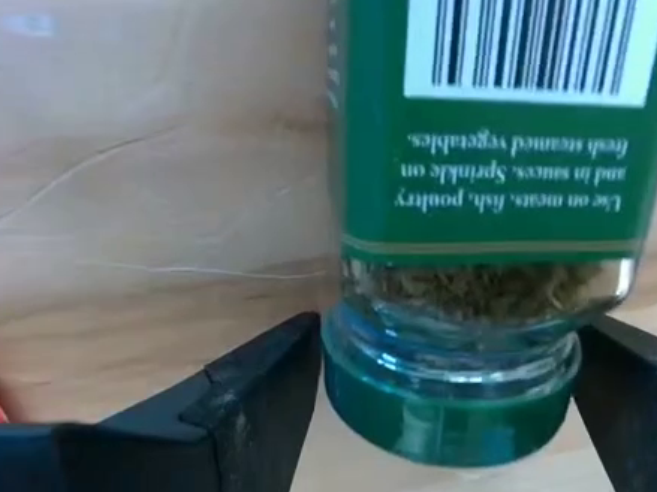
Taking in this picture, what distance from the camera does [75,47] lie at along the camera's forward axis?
89 mm

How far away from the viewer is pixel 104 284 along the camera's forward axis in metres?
0.106

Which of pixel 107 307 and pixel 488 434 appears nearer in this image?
pixel 488 434

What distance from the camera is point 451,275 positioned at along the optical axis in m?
0.062

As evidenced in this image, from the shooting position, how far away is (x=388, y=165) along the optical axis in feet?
0.185

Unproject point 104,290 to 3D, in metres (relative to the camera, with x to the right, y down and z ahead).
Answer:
(-0.046, 0.009, 0.107)

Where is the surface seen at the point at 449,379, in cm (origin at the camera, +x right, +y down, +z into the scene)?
(1.8, 2.0, 7.2)

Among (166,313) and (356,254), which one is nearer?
(356,254)

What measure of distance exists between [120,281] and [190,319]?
0.016m

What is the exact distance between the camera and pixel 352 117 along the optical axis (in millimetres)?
57

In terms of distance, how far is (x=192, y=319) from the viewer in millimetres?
110

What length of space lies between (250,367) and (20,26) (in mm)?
69

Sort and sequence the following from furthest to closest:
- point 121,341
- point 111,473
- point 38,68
point 121,341 > point 38,68 > point 111,473

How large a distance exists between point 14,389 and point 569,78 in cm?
12.5

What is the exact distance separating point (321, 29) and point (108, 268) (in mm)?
64

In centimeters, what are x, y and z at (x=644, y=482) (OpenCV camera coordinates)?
(4.9, 3.7, 7.0)

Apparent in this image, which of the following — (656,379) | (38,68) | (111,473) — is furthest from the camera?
(38,68)

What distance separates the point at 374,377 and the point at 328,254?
35 mm

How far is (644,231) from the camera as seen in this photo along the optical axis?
0.197 feet

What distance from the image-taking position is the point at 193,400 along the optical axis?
0.220 ft

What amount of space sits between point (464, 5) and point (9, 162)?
87mm

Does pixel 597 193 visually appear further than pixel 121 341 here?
No

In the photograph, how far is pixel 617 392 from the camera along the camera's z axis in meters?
0.076
